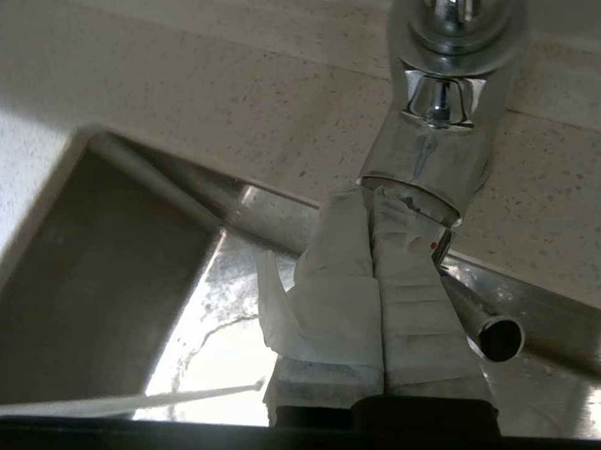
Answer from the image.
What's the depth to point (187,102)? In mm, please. Approximately 284 mm
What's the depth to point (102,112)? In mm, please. Approximately 302 mm
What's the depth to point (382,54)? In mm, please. Approximately 249 mm
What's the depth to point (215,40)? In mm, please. Approximately 291 mm
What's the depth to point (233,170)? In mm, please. Approximately 261 mm
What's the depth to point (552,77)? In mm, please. Approximately 194 mm
